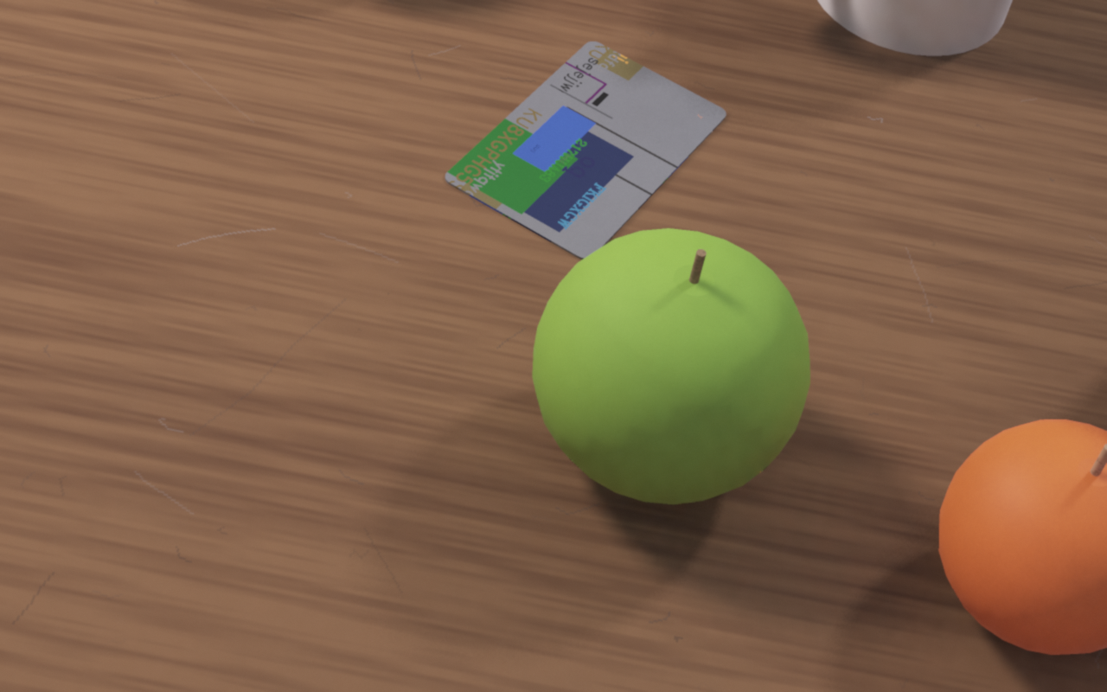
- Please report the distance between the lens and the card near (586, 149).
- 594 mm
- Please report the distance between the lens and point (950, 573).
- 481 mm
- Please report the distance between the lens and point (649, 500).
- 489 mm
